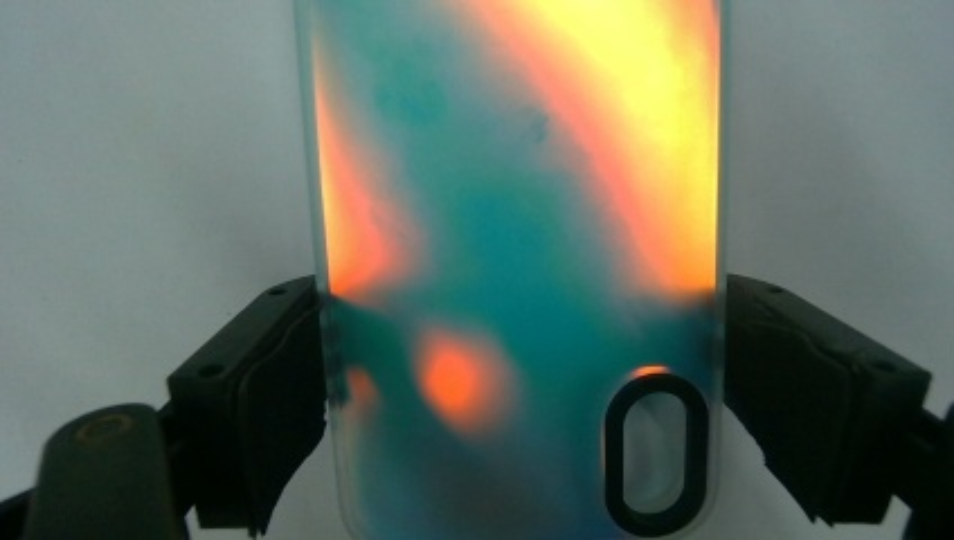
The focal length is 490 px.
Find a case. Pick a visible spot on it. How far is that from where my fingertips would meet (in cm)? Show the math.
Where the fingertips would meet: at (514, 298), depth: about 11.2 cm
Case: at (511, 118), depth: about 7.4 cm
Ahead = object depth - fingertip depth = 7.4 - 11.2 = -3.8 cm
Right of the fingertips: about -0.3 cm
Down from the fingertips: about -2.9 cm
Total distance = sqrt(ahead^2 + right^2 + down^2) = sqrt((-3.8)^2 + (-0.3)^2 + (-2.9)^2) = 4.8 cm
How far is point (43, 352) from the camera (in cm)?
10.0
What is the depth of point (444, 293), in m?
0.08
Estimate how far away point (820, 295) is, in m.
0.10
